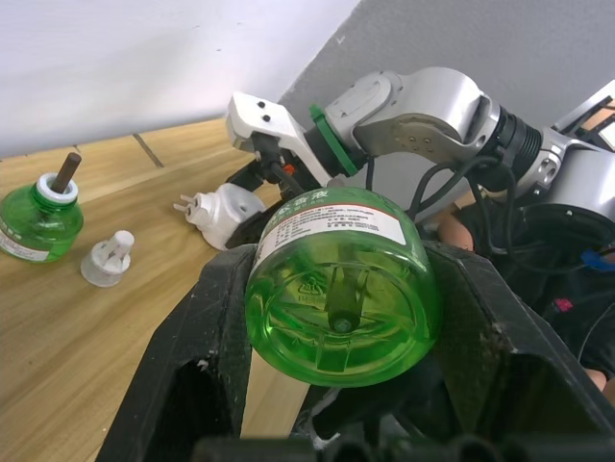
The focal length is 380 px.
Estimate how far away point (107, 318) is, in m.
0.25
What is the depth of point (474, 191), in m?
0.31
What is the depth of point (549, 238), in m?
0.30
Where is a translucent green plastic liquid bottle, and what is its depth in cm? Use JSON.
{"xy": [338, 285], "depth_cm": 7.9}
